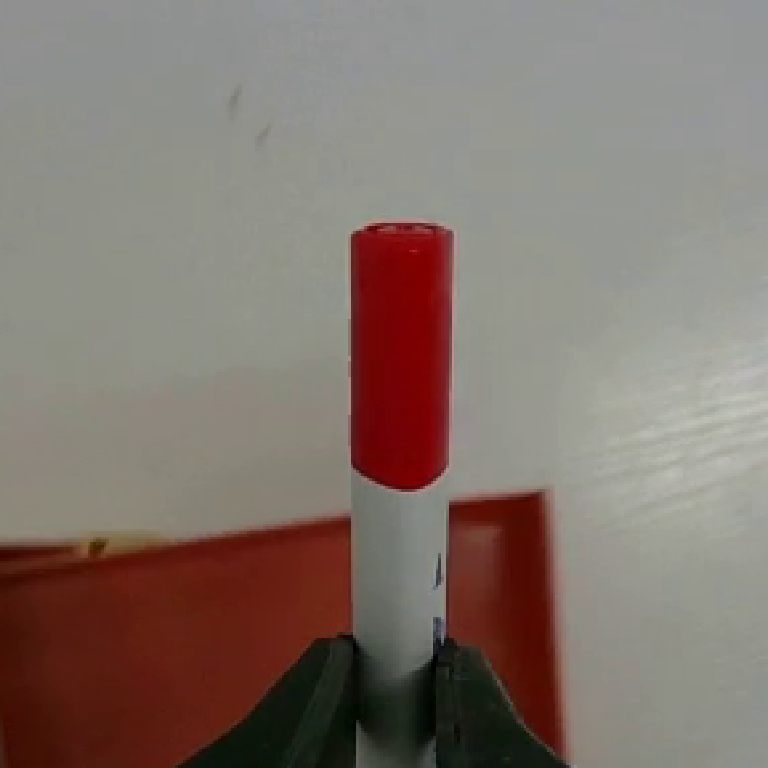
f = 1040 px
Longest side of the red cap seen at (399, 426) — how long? close to 32 millimetres
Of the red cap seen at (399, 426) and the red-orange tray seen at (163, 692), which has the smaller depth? Closer: the red cap
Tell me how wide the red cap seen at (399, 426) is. Approximately 12 millimetres.
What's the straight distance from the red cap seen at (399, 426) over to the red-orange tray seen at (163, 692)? ~210 millimetres
